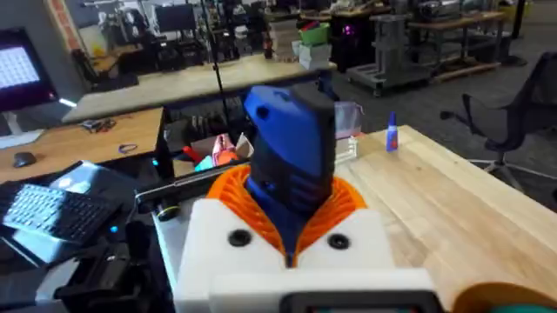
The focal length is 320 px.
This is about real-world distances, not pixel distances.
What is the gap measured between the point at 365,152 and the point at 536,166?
1999 millimetres

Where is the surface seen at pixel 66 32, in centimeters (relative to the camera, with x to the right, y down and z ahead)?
(-214.5, -118.8, 316.1)

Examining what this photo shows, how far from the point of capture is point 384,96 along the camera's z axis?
3701 mm

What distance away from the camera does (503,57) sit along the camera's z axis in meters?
4.276

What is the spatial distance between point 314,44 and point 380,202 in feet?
5.539

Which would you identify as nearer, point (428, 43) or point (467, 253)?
point (467, 253)

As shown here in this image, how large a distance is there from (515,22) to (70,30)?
5976 millimetres

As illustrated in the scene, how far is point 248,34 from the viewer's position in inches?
157.41

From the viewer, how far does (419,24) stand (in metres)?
4.103

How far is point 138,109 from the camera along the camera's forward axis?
1.741 metres

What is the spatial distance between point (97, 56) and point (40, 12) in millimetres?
1551

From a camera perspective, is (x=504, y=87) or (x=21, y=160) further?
(x=504, y=87)

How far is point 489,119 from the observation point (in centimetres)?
165.3

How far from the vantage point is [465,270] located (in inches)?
20.46

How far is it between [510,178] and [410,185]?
1626 millimetres

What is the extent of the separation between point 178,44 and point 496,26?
4375 mm

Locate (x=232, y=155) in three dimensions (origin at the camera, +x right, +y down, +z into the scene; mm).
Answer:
(-159, 11, 1023)

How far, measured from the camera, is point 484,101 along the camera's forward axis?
326.2 centimetres

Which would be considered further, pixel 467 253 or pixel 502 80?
pixel 502 80

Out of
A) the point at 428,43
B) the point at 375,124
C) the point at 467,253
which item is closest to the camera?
the point at 467,253

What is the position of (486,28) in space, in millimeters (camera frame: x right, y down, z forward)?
(2922, -1776, 4558)

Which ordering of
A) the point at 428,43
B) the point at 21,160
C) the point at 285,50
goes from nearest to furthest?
the point at 21,160 → the point at 285,50 → the point at 428,43

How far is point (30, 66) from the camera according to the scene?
1.387 meters
